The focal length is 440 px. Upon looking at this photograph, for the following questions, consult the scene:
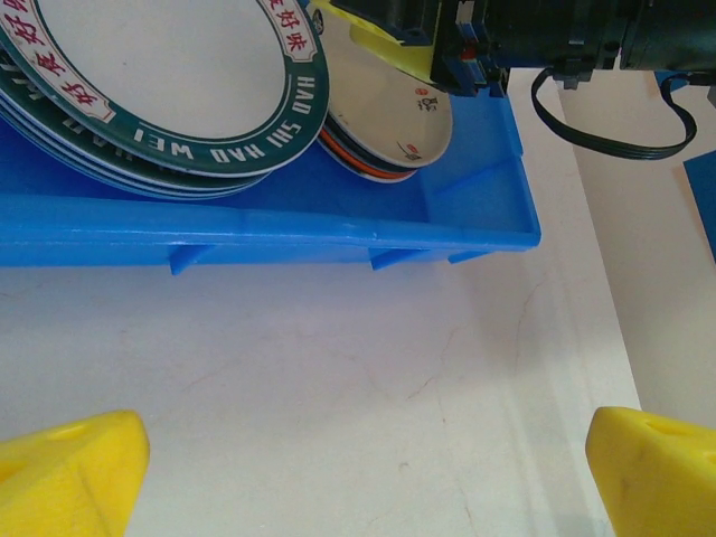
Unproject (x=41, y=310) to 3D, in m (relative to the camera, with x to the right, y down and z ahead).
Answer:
(-0.147, 0.020, 0.202)

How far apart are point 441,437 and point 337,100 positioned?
0.272 m

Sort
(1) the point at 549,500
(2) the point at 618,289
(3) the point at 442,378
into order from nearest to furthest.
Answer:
(3) the point at 442,378 < (1) the point at 549,500 < (2) the point at 618,289

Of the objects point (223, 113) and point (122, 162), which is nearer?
point (122, 162)

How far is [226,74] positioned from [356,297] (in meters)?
0.172

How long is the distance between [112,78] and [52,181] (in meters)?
0.059

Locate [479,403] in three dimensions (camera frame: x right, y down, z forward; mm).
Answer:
(108, 121, 392)

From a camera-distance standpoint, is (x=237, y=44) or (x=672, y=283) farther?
(x=672, y=283)

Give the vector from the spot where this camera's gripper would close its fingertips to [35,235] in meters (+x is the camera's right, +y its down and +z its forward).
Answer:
(-0.099, -0.045, 0.037)

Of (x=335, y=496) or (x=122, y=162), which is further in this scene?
(x=335, y=496)

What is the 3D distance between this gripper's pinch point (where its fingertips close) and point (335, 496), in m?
0.214

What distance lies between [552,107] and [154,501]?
743mm

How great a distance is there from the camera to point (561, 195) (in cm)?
63.8

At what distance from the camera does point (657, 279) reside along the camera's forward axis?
26.61 inches

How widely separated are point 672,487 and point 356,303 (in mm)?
265

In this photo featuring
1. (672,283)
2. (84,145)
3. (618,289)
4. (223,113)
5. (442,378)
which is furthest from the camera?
(618,289)

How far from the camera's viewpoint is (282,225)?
185mm

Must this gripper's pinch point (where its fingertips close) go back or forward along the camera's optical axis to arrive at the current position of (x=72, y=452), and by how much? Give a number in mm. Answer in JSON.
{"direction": "back", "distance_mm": 21}

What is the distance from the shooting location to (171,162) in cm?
20.8

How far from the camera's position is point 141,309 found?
9.09 inches

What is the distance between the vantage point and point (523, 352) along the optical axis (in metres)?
0.459

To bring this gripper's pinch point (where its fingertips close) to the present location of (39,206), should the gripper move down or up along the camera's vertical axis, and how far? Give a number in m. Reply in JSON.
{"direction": "up", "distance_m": 0.053}

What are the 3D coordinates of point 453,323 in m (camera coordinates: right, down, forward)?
(0.086, 0.051, 0.398)

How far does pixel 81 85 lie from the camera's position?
198 millimetres

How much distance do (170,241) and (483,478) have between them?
13.10 inches

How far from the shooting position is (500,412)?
0.410m

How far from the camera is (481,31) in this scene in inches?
7.45
